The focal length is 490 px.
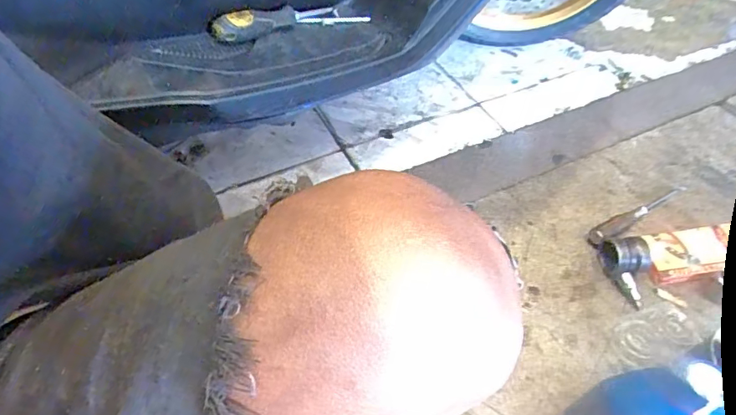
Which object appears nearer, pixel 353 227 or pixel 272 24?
pixel 353 227

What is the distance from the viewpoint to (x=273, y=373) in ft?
0.50

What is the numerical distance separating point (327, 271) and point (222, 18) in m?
0.51

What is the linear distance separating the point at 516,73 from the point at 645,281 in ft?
1.65

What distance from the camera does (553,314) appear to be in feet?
2.22

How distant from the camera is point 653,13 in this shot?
1.13m

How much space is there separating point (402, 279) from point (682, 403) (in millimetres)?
420

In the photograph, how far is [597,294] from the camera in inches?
27.26

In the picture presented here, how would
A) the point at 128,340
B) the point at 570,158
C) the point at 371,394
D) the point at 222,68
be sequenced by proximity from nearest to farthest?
the point at 371,394
the point at 128,340
the point at 222,68
the point at 570,158

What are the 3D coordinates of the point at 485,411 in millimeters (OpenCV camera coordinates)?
(143, 248, 595)

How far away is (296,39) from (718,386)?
0.56 meters

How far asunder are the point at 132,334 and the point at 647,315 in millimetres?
682

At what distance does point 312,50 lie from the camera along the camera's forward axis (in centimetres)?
58.5

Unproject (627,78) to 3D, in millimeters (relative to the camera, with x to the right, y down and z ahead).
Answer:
(541, -269, 1017)

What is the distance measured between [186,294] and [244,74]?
1.342 feet

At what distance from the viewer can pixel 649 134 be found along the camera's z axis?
90.7 centimetres

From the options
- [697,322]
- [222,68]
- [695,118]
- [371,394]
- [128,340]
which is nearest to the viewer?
[371,394]

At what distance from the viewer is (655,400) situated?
1.482ft

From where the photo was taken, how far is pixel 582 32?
1.02m

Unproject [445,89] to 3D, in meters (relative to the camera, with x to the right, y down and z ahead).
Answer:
(0.159, -0.244, 1.004)

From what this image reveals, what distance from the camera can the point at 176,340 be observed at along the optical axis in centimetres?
17.0

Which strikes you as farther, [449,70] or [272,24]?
[449,70]

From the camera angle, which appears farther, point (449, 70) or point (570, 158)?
point (449, 70)
